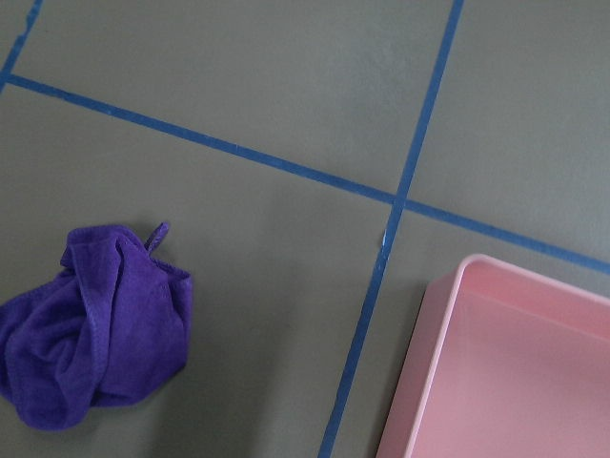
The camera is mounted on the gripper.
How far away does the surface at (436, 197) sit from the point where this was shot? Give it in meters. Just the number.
0.409
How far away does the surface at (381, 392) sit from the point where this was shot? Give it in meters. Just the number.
0.379
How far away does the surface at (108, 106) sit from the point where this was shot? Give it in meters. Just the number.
0.422
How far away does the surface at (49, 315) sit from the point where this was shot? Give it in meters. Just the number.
0.360
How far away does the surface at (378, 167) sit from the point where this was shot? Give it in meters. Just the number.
0.414
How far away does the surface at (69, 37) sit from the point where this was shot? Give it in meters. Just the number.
0.433
